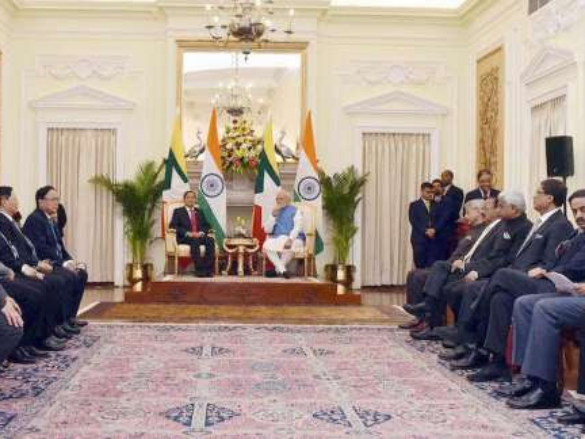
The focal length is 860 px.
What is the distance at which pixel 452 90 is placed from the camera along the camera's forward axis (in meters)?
13.0

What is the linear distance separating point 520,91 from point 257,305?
13.8 ft

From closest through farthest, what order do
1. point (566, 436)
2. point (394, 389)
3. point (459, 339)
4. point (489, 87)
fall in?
1. point (566, 436)
2. point (394, 389)
3. point (459, 339)
4. point (489, 87)

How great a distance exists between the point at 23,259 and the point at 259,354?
2.05 metres

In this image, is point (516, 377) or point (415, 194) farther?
point (415, 194)

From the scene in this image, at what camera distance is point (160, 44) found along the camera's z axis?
41.6 ft

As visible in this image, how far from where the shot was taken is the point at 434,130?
1297 cm

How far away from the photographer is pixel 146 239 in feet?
40.8

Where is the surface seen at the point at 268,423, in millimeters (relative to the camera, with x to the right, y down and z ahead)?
(-119, 1018, 4284)

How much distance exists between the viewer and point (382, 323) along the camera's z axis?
8.55 m

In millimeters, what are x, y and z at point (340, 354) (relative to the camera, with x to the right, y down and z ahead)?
(366, 1029, 6574)

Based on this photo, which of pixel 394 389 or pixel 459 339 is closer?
pixel 394 389

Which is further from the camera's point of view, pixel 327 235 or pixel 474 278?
pixel 327 235

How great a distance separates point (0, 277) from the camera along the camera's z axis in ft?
19.3

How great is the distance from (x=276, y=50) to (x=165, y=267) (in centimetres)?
369

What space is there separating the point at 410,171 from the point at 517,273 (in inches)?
293

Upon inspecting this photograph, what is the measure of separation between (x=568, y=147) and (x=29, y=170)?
763cm

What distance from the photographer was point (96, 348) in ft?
21.7

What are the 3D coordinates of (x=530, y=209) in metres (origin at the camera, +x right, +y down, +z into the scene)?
(2.93, -0.13, 10.71)

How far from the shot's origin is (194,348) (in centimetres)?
668

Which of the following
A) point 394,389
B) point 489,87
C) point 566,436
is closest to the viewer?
point 566,436

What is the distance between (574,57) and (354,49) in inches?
173

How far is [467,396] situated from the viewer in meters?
5.09
